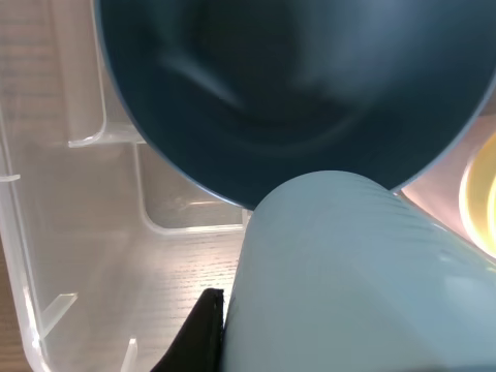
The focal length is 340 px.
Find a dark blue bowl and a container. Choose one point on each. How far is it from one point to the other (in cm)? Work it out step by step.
Dark blue bowl: pixel (277, 89), depth ≈ 20.1 cm
Container: pixel (121, 239), depth ≈ 25.0 cm
Difference in the image plane ≈ 14.6 cm
Depth difference = 25.0 − 20.1 = 4.9 cm
Total distance = √(difference in the image plane² + depth difference²) = √(14.6² + 4.9²) = 15.4 cm
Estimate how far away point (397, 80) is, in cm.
18.3
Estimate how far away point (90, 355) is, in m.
0.272
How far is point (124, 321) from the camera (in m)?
0.266
